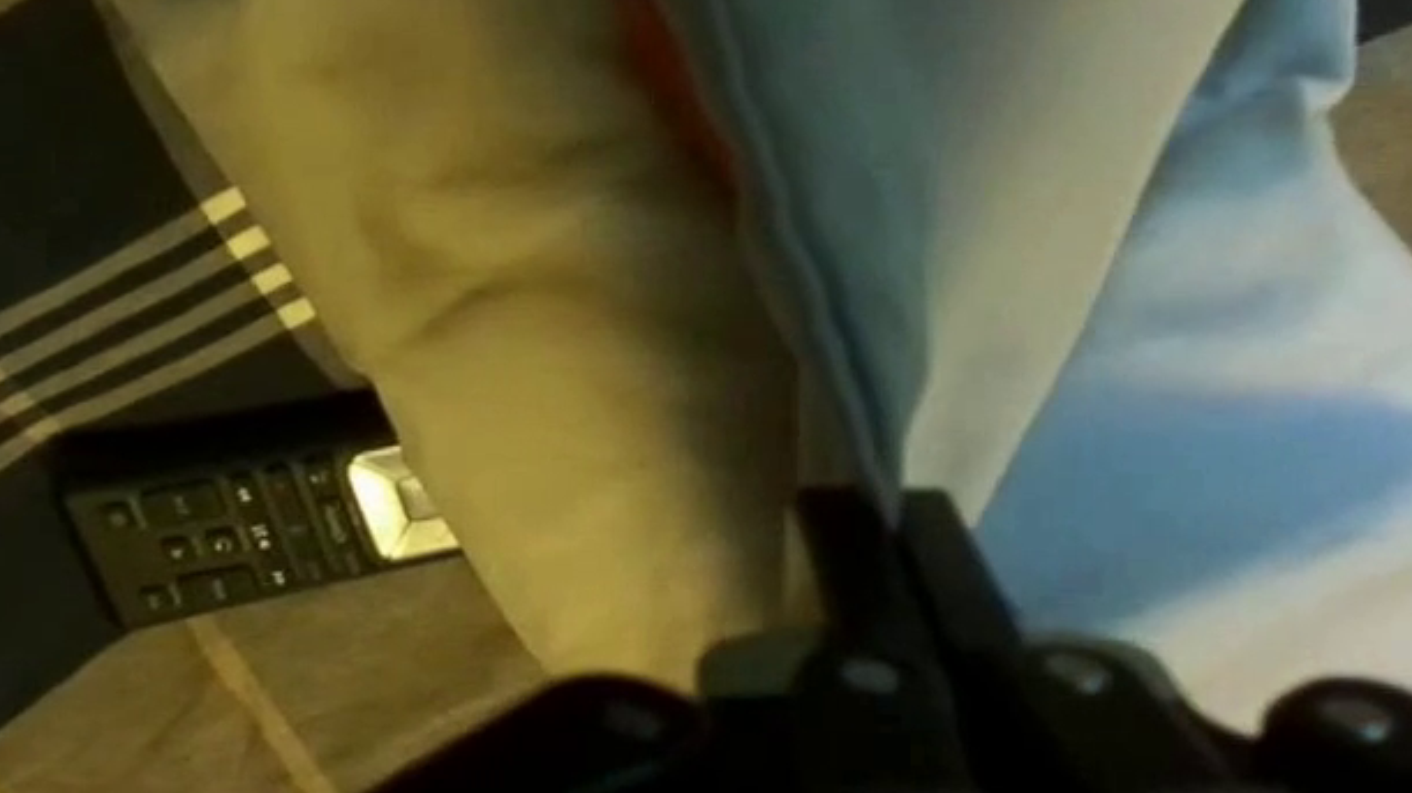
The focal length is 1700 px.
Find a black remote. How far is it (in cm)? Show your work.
Location: (229, 525)
Edges: (228, 412), (272, 597)
Size in pixels = sqrt((272 - 228)^2 + (597 - 412)^2) = 190 px
Real size ≈ 4.9 cm
Depth = focal length * real size / size in pixels = 1700 * 4.9 / 190 = 43.8 cm
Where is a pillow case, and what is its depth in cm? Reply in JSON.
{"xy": [1096, 47], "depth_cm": 17.8}
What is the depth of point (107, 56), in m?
0.390
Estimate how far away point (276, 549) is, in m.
0.425
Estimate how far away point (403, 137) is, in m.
0.376
